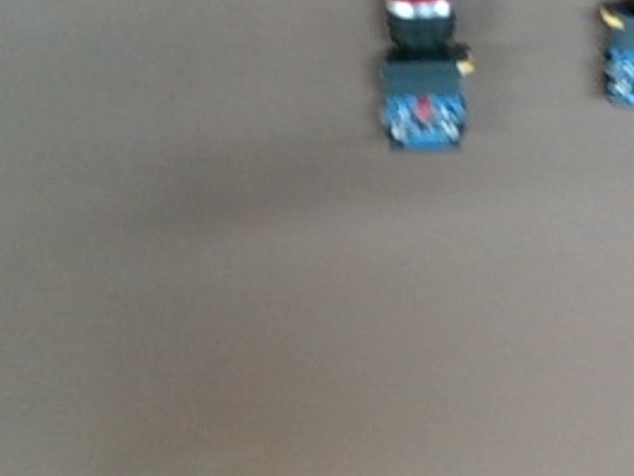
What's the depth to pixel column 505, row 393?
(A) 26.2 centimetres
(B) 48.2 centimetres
B
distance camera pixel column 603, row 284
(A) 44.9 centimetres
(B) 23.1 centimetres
A
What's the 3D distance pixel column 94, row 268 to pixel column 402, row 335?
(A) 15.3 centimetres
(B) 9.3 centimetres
A
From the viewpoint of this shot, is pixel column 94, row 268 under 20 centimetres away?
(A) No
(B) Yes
A
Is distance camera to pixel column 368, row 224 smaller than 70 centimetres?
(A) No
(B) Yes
B
